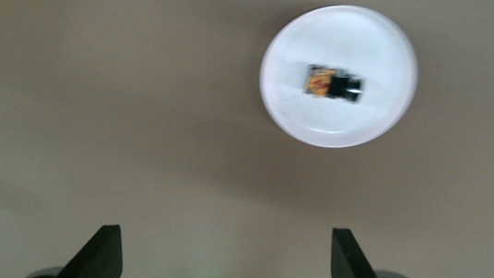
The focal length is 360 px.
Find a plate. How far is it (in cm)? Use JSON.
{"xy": [353, 39], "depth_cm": 43.5}
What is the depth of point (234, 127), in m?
0.509
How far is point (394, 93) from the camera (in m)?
0.450
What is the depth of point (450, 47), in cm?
43.0
